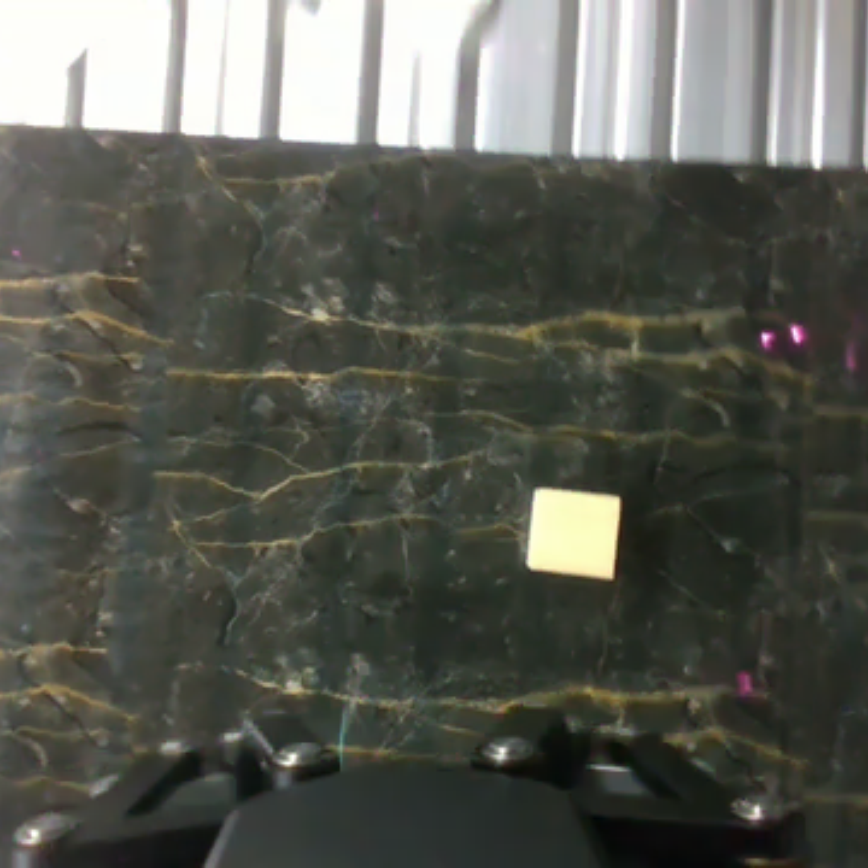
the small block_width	32 mm.
